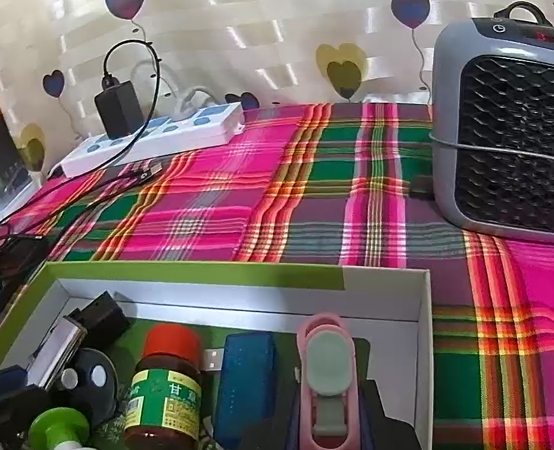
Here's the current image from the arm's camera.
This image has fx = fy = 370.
**What's the camera's distance to the surface at column 532, row 245?**
~19.1 centimeters

**Check if the surface at column 258, row 357 is closer to camera than the surface at column 78, row 110.**
yes

**Say whether the surface at column 111, row 117 sits closer to the lens than the surface at column 454, row 11 does.**
no

**Which is at less depth: the surface at column 275, row 44 or the surface at column 65, row 236?**
the surface at column 65, row 236

